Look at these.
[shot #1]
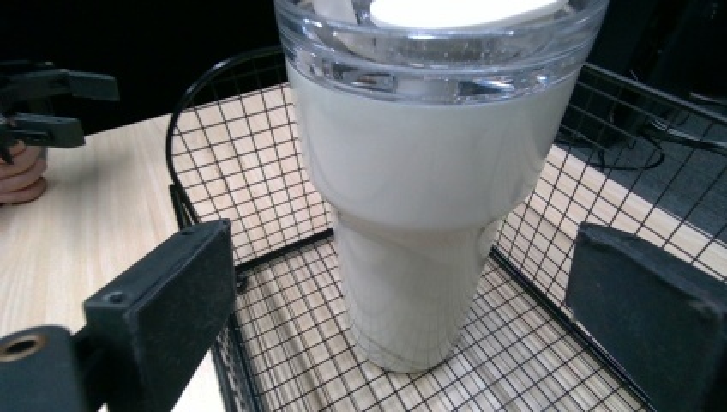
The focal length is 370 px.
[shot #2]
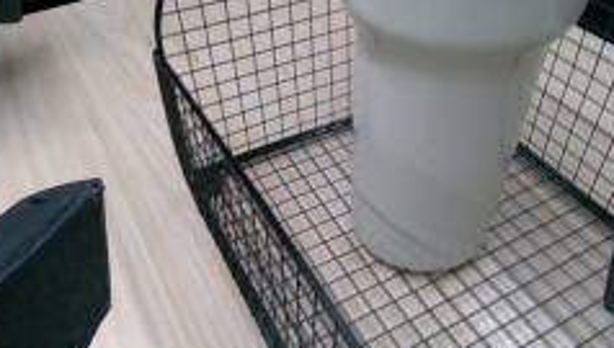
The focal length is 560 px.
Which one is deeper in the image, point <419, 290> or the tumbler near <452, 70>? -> Point <419, 290>, I'd say.
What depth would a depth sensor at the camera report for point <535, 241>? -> It's about 12.6 inches away.
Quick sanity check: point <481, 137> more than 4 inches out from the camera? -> yes
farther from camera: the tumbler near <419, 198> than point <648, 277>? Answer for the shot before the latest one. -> yes
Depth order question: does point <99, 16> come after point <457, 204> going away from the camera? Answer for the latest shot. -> yes
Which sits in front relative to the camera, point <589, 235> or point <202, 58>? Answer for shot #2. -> Point <589, 235> is nearer.
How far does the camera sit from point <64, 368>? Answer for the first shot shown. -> Its depth is about 1.9 inches.
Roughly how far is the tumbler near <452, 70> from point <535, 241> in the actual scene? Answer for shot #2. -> I'd say 6.2 inches.
